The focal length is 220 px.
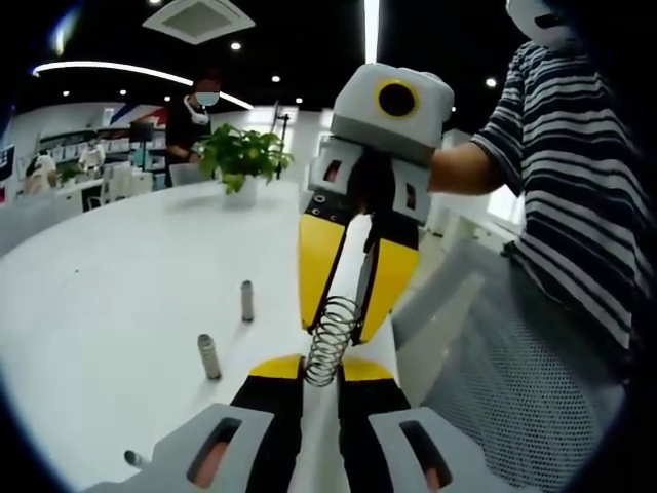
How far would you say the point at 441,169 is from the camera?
0.251 m

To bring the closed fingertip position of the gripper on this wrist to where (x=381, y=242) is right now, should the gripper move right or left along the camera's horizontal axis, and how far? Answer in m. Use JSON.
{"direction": "right", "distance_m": 0.023}

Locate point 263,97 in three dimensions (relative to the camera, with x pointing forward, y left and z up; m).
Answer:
(3.680, 1.357, 3.429)

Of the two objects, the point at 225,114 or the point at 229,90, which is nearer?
the point at 229,90

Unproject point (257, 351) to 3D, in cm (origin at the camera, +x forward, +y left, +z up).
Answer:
(21.5, 7.6, -10.7)

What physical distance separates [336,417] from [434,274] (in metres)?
0.225

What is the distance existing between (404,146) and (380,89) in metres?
0.045

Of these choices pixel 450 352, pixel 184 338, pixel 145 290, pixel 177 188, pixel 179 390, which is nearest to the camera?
pixel 179 390

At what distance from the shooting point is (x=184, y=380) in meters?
0.152

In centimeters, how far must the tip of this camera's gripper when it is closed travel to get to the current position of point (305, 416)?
9.6

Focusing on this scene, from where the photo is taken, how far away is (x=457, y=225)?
3206 mm

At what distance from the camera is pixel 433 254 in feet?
9.941

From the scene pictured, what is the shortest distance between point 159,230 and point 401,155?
602 mm

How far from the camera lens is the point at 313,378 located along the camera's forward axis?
0.320 feet

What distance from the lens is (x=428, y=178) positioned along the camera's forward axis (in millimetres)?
138

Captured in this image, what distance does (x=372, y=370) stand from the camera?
0.283 feet

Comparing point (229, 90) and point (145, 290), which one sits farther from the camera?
point (229, 90)

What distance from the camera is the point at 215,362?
0.160 metres

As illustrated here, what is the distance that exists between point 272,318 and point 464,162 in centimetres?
35.5

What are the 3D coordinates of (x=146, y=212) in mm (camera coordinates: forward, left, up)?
(586, 659, 156)

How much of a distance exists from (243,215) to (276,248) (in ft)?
0.954

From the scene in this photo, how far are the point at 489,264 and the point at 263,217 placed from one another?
655 mm

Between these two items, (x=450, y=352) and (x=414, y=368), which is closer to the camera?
(x=450, y=352)

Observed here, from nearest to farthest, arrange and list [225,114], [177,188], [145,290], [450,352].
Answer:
[450,352]
[145,290]
[177,188]
[225,114]

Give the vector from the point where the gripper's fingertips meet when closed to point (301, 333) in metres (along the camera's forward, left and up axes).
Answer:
(0.141, 0.034, -0.039)

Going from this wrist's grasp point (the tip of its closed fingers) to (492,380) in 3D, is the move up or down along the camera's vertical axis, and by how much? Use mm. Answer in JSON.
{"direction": "down", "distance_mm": 64}

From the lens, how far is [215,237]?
18.99 inches
